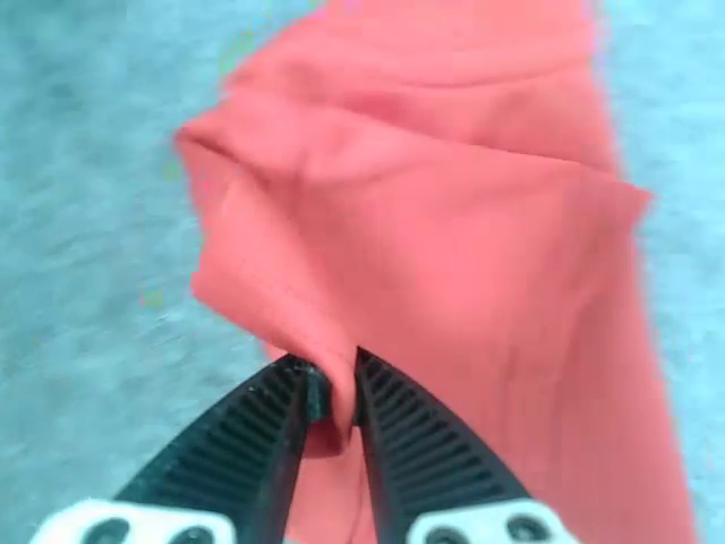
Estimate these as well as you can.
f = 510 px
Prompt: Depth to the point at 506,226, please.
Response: 6.2 inches

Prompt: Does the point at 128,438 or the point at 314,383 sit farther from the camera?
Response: the point at 128,438

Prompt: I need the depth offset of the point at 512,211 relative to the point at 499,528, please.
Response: 3.4 inches

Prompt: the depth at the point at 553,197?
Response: 6.2 inches

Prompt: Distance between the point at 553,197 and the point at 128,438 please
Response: 6.1 inches

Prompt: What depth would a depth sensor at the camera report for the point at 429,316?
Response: 6.2 inches

